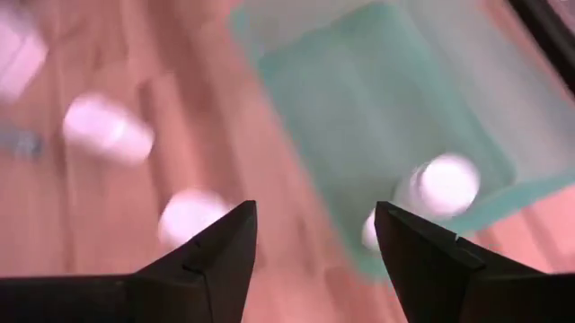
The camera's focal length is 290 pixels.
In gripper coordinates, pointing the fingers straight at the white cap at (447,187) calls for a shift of 9 cm right and 3 cm down.
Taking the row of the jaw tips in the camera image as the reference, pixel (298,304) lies below it.
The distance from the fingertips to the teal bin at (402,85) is 23 cm.
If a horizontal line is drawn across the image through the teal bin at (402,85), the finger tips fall below it.
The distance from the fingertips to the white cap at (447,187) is 12 cm.
